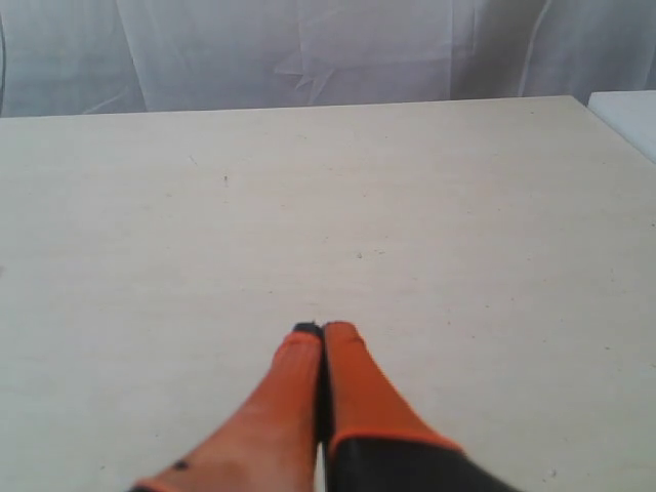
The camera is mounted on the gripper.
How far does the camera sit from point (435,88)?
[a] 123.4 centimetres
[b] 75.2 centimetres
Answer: b
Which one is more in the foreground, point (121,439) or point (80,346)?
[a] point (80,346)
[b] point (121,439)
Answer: b
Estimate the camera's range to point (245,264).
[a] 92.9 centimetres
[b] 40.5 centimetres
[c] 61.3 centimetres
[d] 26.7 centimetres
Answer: b
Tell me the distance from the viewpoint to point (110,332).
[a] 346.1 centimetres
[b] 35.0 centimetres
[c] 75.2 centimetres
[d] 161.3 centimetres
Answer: b
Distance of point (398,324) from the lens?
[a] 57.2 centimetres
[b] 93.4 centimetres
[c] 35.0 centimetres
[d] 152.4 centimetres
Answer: c
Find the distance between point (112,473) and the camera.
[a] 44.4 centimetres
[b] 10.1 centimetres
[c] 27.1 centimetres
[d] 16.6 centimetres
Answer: c
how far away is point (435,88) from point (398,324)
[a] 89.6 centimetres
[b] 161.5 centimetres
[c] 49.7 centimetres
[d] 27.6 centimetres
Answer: c
